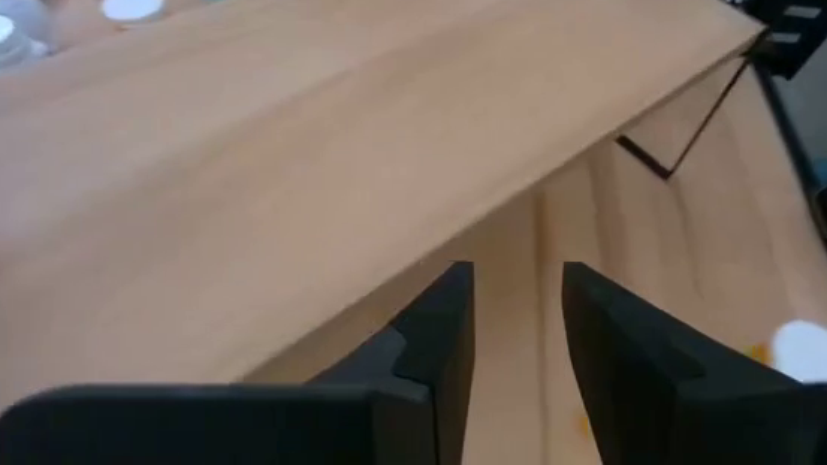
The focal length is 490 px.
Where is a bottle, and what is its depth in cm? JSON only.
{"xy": [17, 51], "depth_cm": 33.2}
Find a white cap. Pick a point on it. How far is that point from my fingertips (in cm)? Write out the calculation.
Where the fingertips would meet: pixel (516, 284), depth: about 11.0 cm
White cap: pixel (133, 6), depth: about 37.4 cm
Ahead = object depth - fingertip depth = 37.4 - 11.0 = 26.4 cm
Right of the fingertips: about -27.4 cm
Down from the fingertips: about -17.0 cm
Total distance = sqrt(ahead^2 + right^2 + down^2) = sqrt(26.4^2 + (-27.4)^2 + (-17.0)^2) = 41.7 cm
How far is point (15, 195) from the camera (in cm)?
18.5
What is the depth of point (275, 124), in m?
0.215
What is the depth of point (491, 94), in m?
0.236
